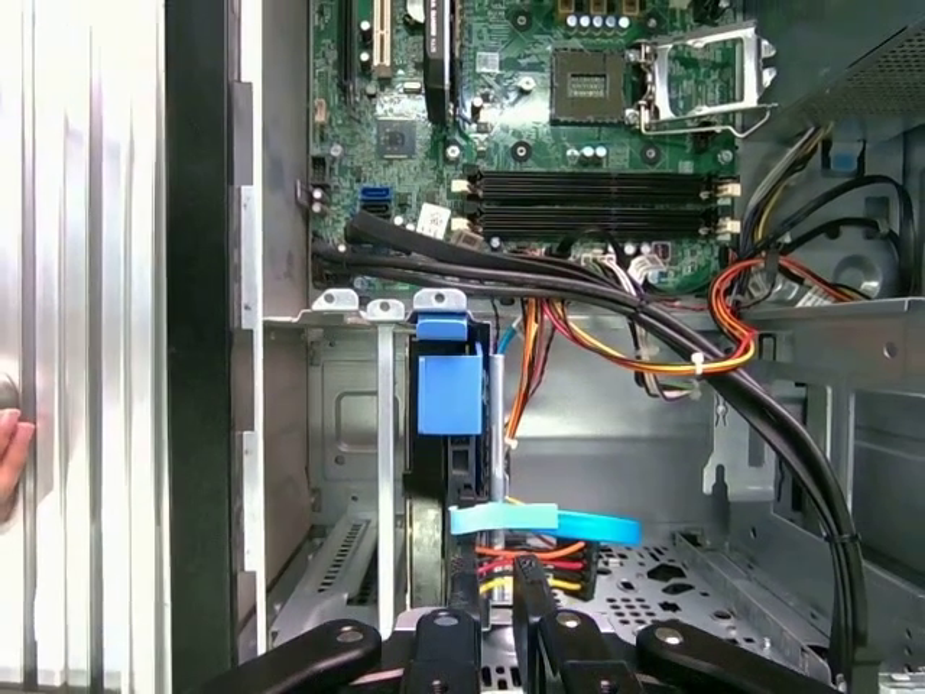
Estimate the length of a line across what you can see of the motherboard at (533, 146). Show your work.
Real size: about 24.4 cm
Opposite edges: (311, 146), (734, 146)
Size in pixels = 734 - 311 = 423 px
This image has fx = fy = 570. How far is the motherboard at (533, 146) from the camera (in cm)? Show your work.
Depth = focal length * real size / size in pixels = 570 * 24.4 / 423 = 32.9 cm
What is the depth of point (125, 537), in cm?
34.5
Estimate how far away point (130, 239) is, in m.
0.341
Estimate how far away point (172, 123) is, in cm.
16.9
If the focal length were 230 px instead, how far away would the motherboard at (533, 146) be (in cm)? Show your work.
Depth = focal length * real size / size in pixels = 230 * 24.4 / 423 = 13.3 cm
